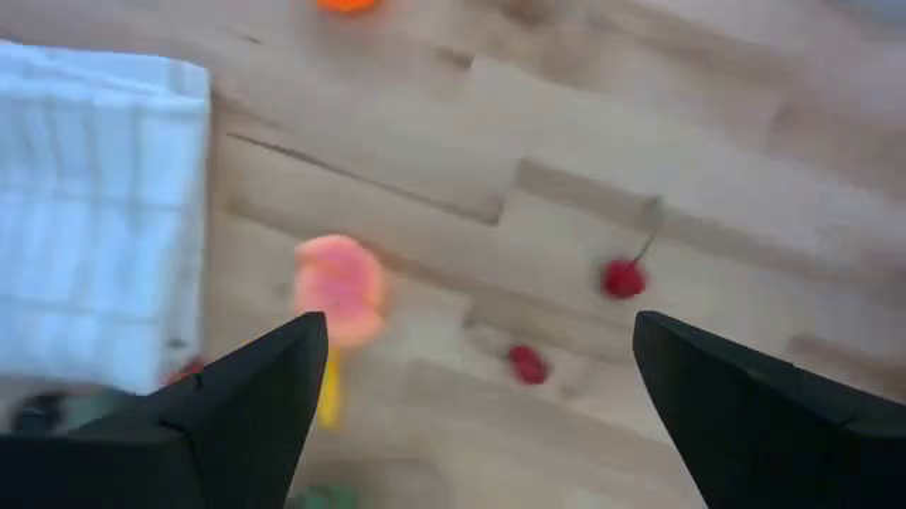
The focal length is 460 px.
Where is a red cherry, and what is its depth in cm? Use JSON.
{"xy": [530, 366], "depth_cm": 25.9}
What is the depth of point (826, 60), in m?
0.257
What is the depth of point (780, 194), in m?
0.263
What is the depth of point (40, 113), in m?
0.236
